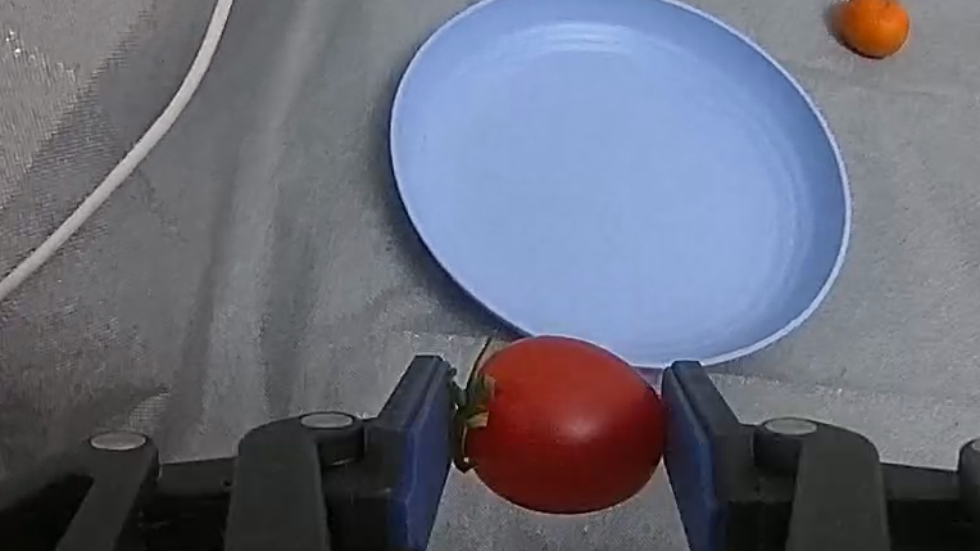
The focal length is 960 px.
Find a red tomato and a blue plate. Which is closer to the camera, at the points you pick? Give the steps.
Red tomato: pixel (558, 419), depth: about 13.1 cm
Blue plate: pixel (607, 165), depth: about 41.3 cm
Compare the depths: 13.1 < 41.3
Closer: red tomato
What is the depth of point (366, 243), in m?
0.367
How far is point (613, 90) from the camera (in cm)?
43.8
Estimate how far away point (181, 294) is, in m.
0.288
